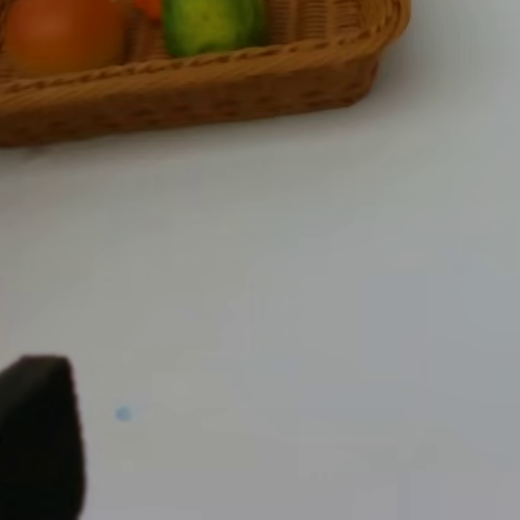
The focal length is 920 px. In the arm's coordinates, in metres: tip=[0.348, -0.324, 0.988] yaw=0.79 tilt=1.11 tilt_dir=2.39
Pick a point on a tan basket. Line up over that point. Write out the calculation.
Tan basket: pixel (292, 77)
Spot straight below the gripper: below the picture
Error right in the picture ≈ -0.077 m
Error up in the picture ≈ 0.318 m
Picture right, in the arm's axes = (cos(yaw), sin(yaw)) = (cos(0.79), sin(0.79)) = (0.704, 0.710)
Picture up, in the arm's axes = (-sin(yaw), cos(yaw)) = (-0.710, 0.704)
Move = error right · picture right + error up · picture up = -0.077 · (0.704, 0.710) + 0.318 · (-0.710, 0.704) = (-0.280, 0.169) m
Target = tip + move = (0.348, -0.324) + (-0.280, 0.169) = (0.068, -0.155) m
Distance to move = √((-0.280)² + 0.169²) = 0.327 m
Lined up already (within 0.02 m)? 0.327 ≥ 0.02, so no
